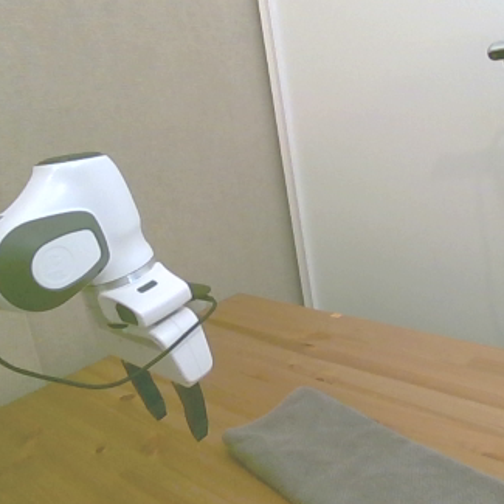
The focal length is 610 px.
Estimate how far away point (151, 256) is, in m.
0.680
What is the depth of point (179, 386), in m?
0.690
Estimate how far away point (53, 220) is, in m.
0.575
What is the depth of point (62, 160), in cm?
62.1
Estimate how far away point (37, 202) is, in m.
0.588
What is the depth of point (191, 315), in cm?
65.6
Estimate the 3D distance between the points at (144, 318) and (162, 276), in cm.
6.1
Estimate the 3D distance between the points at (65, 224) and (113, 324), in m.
0.156
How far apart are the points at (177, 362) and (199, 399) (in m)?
0.092
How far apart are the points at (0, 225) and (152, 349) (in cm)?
20.5
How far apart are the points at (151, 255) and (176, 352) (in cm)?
11.5
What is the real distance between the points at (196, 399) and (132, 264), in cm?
17.6
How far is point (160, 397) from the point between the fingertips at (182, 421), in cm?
4.6
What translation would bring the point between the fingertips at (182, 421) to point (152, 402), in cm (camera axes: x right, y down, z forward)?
-4.1, -1.9, 1.5
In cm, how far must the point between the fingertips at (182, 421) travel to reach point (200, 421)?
5.2
